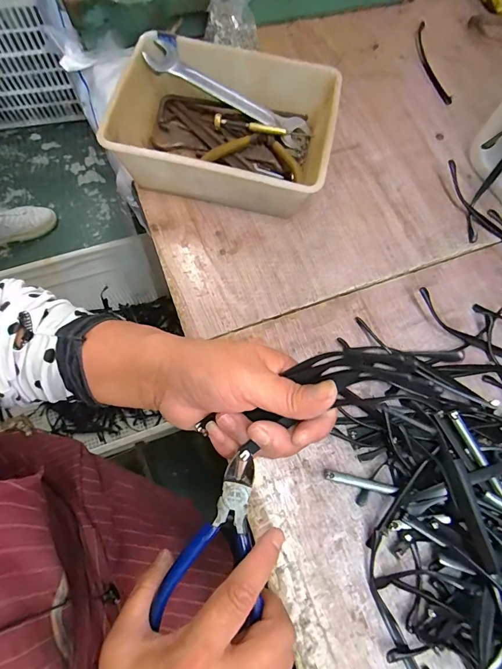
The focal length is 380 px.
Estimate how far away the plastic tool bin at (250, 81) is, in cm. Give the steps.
Edges: (108, 105), (331, 150)
Actual size ≈ 22.8 cm
Size in the image = √((331 - 108)² + (150 - 105)²) = 227 px
Depth = focal length · actual size / size in the image = 380 · 22.8 / 227 = 38.2 cm
